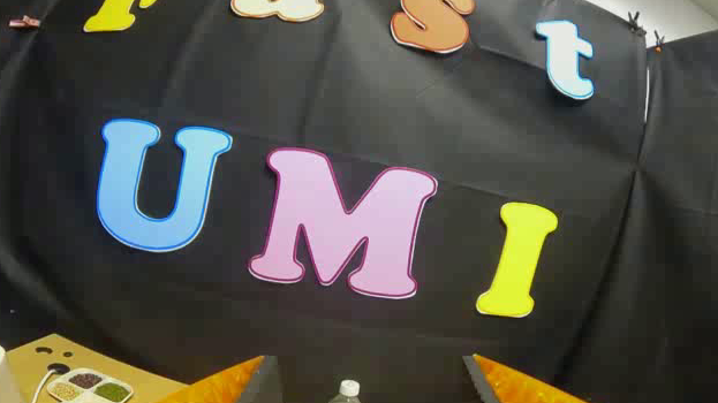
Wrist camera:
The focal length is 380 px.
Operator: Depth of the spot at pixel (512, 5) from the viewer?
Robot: 81.1 centimeters
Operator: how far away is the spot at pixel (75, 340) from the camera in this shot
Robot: 74.6 centimeters
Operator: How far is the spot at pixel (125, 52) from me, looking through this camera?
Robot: 76.0 centimeters
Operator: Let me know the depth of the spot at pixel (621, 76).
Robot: 82.4 centimeters
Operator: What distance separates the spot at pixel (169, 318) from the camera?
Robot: 75.6 centimeters
